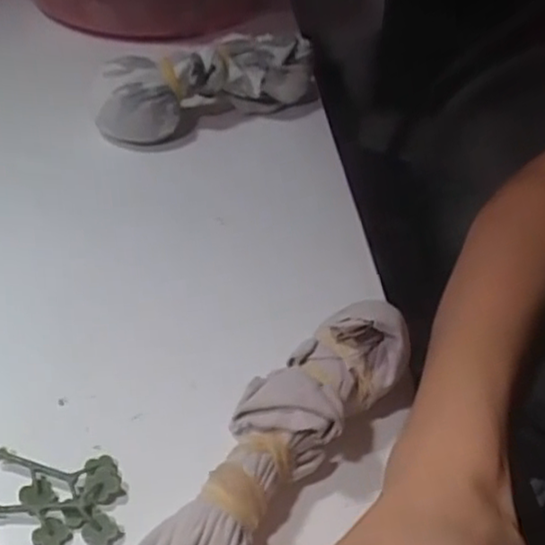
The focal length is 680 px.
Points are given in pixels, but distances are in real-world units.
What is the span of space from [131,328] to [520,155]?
707mm

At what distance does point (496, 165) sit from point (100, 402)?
712 millimetres

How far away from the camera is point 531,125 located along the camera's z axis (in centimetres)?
105.2

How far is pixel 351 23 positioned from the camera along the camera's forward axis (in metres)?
0.786

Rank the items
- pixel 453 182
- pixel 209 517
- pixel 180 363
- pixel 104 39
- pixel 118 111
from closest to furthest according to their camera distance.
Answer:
pixel 209 517
pixel 118 111
pixel 104 39
pixel 180 363
pixel 453 182

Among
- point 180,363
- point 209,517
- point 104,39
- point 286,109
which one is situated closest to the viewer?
point 209,517

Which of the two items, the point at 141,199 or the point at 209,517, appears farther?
the point at 141,199

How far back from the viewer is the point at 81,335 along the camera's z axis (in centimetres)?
62.1

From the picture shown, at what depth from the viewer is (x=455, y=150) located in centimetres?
105.4

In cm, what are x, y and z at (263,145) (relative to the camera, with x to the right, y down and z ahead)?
(-0.7, -9.6, 52.1)

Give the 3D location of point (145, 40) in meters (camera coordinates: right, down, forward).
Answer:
(-0.104, -0.188, 0.562)

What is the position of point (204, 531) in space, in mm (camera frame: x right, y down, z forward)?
(-26, 98, 251)

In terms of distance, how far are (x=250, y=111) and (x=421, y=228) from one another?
2.065 feet

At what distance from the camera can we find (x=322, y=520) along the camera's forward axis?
11.26 inches

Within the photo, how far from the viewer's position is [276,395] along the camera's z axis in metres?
0.285

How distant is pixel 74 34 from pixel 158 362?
0.308m

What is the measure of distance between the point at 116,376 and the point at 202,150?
27.5cm

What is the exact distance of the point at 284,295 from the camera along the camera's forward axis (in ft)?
2.184

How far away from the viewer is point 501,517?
22.3 centimetres

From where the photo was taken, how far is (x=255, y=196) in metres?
0.565

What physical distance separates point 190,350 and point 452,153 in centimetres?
57.6

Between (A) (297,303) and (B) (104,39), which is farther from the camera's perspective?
(A) (297,303)
